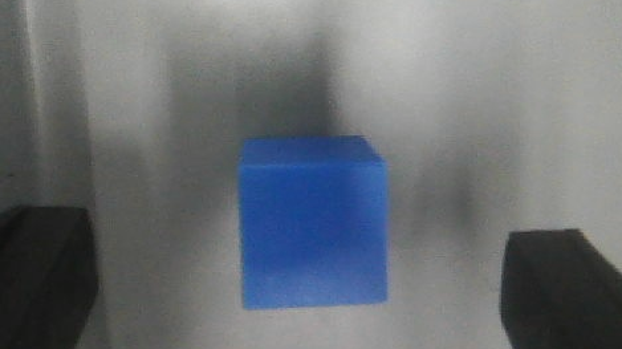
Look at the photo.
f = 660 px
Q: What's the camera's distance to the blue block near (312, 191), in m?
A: Somewhere near 0.15 m.
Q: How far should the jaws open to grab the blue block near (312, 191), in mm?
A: Something like 34 mm.
